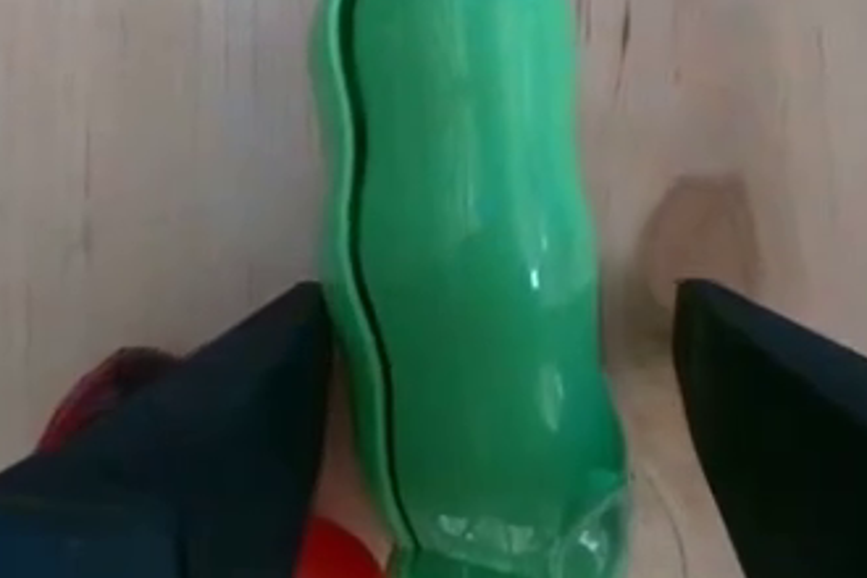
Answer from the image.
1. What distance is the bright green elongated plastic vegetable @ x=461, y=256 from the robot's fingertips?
Straight-line range from the fingertips to the bright green elongated plastic vegetable @ x=461, y=256: 2.6 cm.
